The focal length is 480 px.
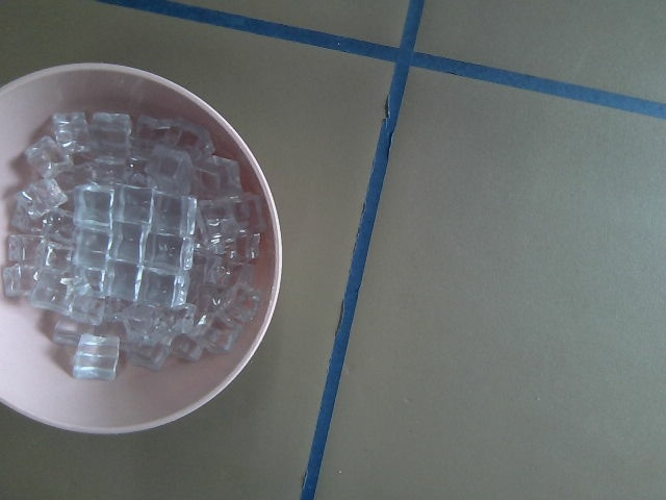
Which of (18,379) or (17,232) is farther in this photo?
(17,232)

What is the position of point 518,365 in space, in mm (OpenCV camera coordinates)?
(136, 86, 355)

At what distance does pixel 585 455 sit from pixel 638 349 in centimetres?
8.8

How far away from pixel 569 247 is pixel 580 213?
2.5 cm

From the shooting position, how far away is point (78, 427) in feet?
0.874

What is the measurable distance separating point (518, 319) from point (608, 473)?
0.449 feet

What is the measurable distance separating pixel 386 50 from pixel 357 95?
1.45 inches

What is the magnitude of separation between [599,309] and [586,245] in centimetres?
4.9

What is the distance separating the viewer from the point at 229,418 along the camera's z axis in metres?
0.364

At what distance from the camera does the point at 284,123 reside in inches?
13.57

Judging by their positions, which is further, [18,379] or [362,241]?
[362,241]

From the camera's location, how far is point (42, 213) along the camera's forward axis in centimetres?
30.8

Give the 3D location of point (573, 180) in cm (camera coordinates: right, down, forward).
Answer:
(17.1, -4.8, 34.2)

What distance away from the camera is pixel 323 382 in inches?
14.15

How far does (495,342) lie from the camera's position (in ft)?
1.160

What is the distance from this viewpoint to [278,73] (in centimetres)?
34.2

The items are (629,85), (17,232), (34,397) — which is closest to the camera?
(34,397)

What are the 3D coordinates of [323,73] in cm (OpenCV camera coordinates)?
(-0.8, -12.4, 34.1)

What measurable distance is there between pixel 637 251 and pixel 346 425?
247 mm

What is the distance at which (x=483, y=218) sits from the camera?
1.136ft

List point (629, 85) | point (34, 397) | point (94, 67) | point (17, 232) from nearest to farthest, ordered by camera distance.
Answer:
1. point (94, 67)
2. point (34, 397)
3. point (17, 232)
4. point (629, 85)

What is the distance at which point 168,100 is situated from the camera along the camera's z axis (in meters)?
0.276

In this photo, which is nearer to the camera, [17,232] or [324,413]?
[17,232]
